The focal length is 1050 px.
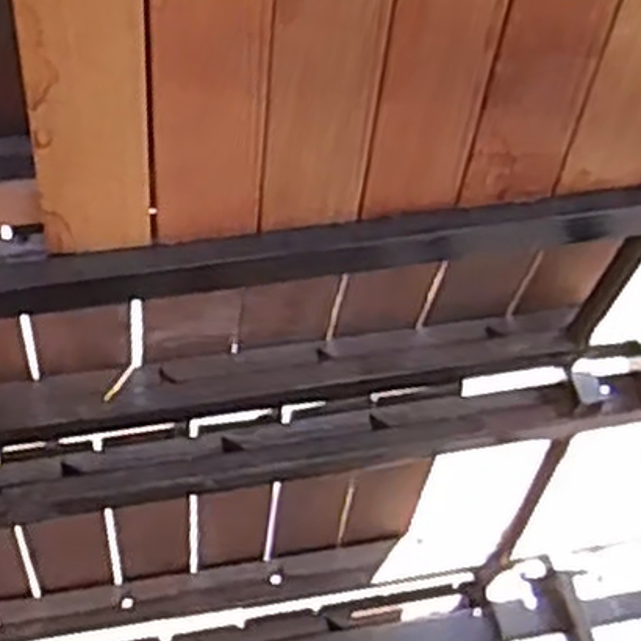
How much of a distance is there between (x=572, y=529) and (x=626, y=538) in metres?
0.058

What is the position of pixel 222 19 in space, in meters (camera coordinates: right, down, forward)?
(-0.051, -0.158, 0.536)

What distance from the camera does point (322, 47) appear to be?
0.569 meters

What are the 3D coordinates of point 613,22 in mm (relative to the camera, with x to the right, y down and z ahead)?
(169, -173, 615)

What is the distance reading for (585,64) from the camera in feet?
2.084

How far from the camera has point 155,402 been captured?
2.804 ft

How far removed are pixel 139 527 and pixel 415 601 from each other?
31.4 centimetres

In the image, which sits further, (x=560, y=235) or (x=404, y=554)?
(x=404, y=554)

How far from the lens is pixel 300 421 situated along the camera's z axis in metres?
0.896

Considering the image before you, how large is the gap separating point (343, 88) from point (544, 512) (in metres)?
0.753

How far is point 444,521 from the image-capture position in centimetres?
117.2

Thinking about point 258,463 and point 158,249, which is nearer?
point 158,249

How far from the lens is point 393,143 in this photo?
64.6cm

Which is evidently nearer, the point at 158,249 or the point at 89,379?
the point at 158,249

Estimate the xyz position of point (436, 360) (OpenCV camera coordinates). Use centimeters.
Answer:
(9.6, 3.2, 91.2)

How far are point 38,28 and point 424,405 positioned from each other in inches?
20.00

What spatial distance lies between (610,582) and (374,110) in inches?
29.50

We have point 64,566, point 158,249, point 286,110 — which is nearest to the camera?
point 286,110

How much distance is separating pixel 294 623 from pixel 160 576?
15.7 cm

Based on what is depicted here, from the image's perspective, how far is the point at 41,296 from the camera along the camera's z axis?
68.2 centimetres

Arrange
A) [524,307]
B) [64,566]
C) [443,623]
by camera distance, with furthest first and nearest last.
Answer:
[443,623] → [64,566] → [524,307]

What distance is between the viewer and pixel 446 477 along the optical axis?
1.182m

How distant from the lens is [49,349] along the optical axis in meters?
0.807
